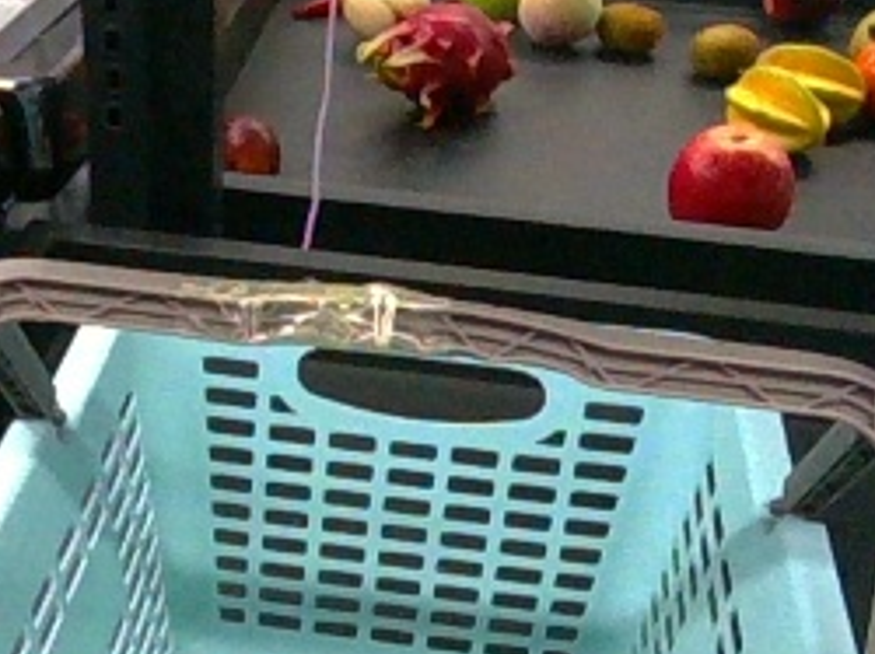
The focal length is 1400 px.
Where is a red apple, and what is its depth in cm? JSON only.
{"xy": [733, 176], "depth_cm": 109.5}
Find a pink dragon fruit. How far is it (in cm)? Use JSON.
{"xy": [442, 57], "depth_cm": 126.1}
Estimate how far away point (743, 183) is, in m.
1.094
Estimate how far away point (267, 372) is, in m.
0.656
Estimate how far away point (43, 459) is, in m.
0.523
